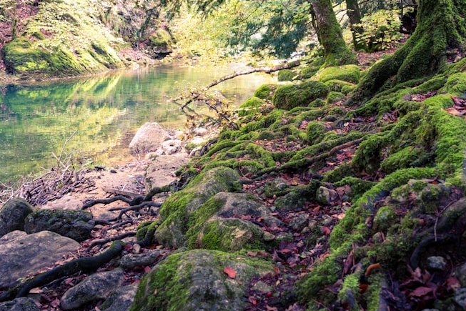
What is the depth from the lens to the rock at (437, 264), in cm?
228.1
